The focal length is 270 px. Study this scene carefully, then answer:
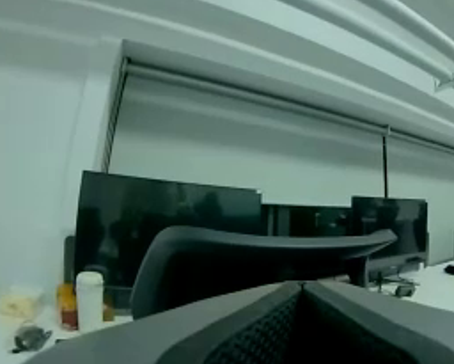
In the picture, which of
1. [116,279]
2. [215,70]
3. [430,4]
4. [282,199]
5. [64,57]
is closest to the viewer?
[116,279]

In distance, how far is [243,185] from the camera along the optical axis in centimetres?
137.1

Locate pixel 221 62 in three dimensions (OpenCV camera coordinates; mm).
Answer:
(-44, -541, 1167)

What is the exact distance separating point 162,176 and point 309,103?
0.909m

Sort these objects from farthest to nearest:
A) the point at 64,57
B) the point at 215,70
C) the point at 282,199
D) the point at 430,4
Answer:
1. the point at 430,4
2. the point at 282,199
3. the point at 215,70
4. the point at 64,57

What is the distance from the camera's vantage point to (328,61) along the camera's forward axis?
1.295 meters

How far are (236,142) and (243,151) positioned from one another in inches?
2.32

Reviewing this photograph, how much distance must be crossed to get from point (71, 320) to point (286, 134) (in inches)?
50.07

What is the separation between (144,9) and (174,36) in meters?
0.187

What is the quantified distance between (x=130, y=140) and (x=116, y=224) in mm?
507

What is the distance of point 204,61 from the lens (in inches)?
45.92

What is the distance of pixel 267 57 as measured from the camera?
1.245 meters

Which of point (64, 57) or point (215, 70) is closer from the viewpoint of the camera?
point (64, 57)

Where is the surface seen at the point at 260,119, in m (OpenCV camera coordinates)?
(0.172, -0.337, 1.421)

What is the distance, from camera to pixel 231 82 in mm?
1329

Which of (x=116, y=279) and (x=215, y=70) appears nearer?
(x=116, y=279)

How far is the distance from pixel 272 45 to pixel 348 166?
0.891m

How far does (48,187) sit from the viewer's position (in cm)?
94.0

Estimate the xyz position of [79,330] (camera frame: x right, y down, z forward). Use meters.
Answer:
(-0.435, 0.424, 0.715)

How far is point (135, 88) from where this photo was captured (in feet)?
4.074

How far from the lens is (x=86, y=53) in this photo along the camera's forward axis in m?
1.000

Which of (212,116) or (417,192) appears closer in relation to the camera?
(212,116)

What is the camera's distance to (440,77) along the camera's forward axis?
48.77 inches
